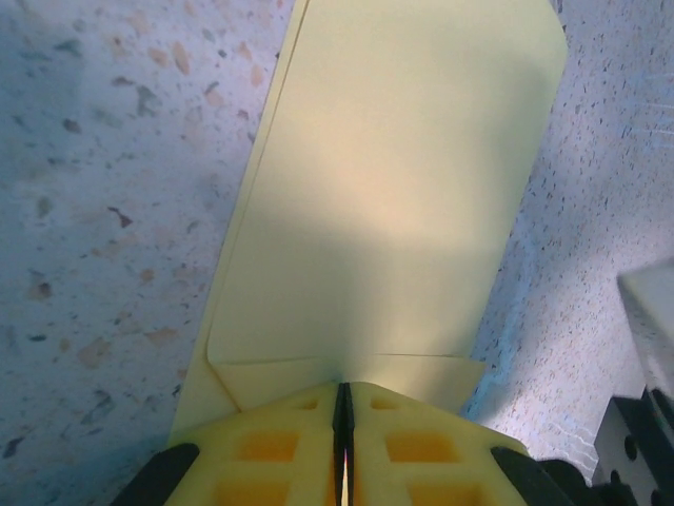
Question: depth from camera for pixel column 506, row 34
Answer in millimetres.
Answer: Estimated at 102 mm.

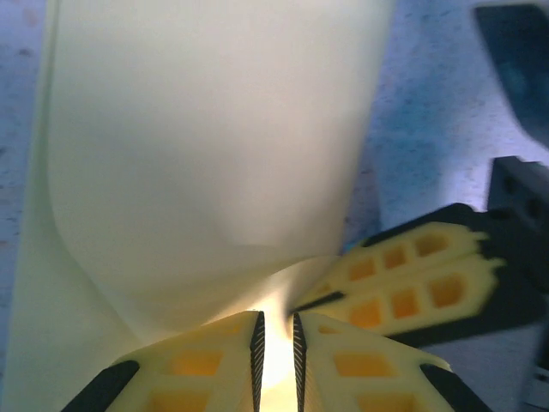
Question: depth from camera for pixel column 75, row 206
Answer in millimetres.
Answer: Estimated at 68 mm.

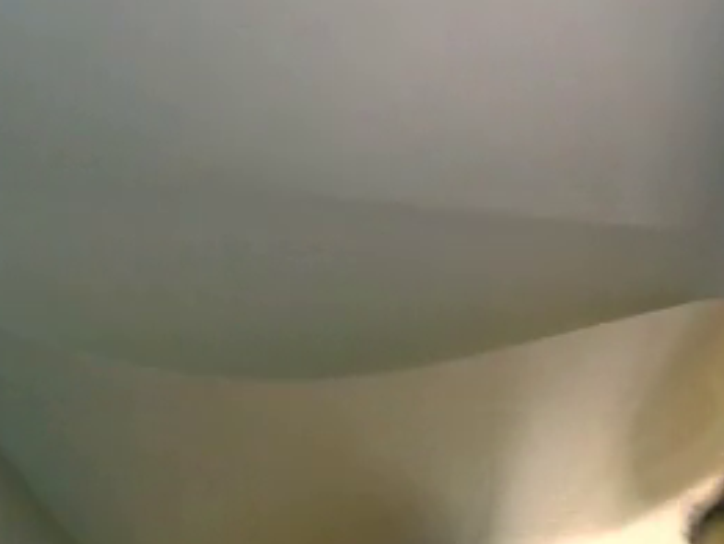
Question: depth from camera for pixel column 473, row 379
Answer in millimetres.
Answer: Estimated at 91 mm.

